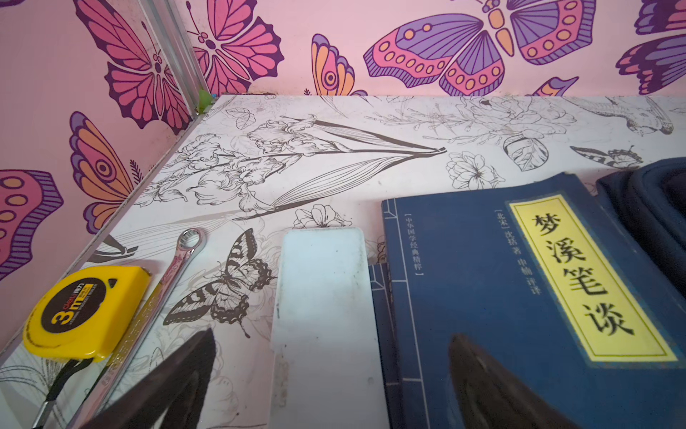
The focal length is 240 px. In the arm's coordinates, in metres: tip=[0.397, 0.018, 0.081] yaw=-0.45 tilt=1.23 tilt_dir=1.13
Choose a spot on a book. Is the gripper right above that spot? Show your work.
Book: pixel (482, 278)
Where the gripper would land: (333, 386)
Error right in the image ≈ 0.094 m
Error up in the image ≈ 0.043 m
Image right, in the arm's axes = (cos(yaw), sin(yaw)) = (cos(-0.45), sin(-0.45)) = (0.900, -0.435)
Image up, in the arm's axes = (-sin(yaw), cos(yaw)) = (0.435, 0.900)
Move = error right × image right + error up × image up = 0.094 × (0.900, -0.435) + 0.043 × (0.435, 0.900) = (0.103, -0.002) m
Goal = tip + move = (0.397, 0.018) + (0.103, -0.002) = (0.500, 0.016) m
Length of the move = √(0.103² + (-0.002)²) = 0.103 m
Lined up (within 0.02 m)? 0.103 ≥ 0.02, so no
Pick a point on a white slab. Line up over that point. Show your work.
White slab: pixel (322, 290)
Where the gripper would land: (333, 386)
Error right in the image ≈ -0.006 m
Error up in the image ≈ 0.044 m
Image right, in the arm's axes = (cos(yaw), sin(yaw)) = (cos(-0.45), sin(-0.45)) = (0.900, -0.435)
Image up, in the arm's axes = (-sin(yaw), cos(yaw)) = (0.435, 0.900)
Move = error right × image right + error up × image up = -0.006 × (0.900, -0.435) + 0.044 × (0.435, 0.900) = (0.014, 0.042) m
Goal = tip + move = (0.397, 0.018) + (0.014, 0.042) = (0.411, 0.060) m
Length of the move = √(0.014² + 0.042²) = 0.044 m
Already lined up (within 0.02 m)? 0.044 ≥ 0.02, so no
